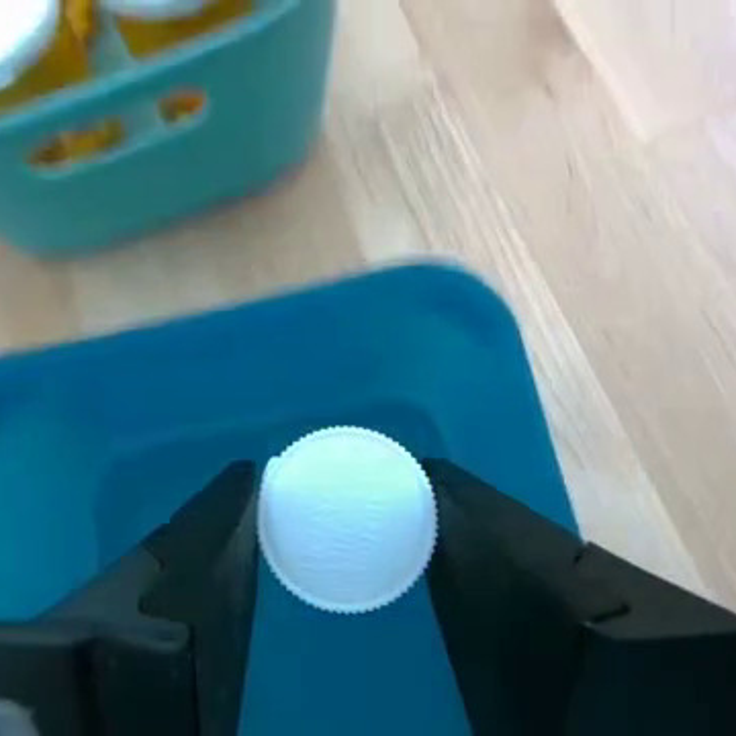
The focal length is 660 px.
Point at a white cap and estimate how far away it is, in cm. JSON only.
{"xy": [346, 499], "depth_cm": 9.3}
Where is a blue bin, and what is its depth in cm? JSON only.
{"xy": [84, 430], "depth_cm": 17.9}
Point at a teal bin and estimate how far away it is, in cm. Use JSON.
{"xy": [70, 207], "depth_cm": 18.7}
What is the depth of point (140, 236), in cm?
22.2
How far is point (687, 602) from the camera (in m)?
0.061
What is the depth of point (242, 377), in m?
0.166
